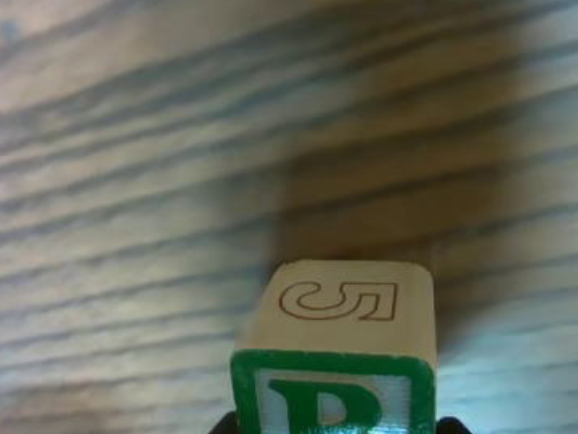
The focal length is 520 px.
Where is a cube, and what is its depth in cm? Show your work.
Pixel: (336, 354)
Edge pixels: (232, 378), (433, 385)
Span in pixels = √((433 - 232)² + (385 - 378)²) = 201 px
True span ≈ 3.0 cm
Depth = focal length · true span / span in pixels = 520 · 3.0 / 201 = 7.8 cm
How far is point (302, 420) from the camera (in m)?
0.080
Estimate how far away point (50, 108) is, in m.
0.095
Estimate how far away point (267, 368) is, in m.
0.077
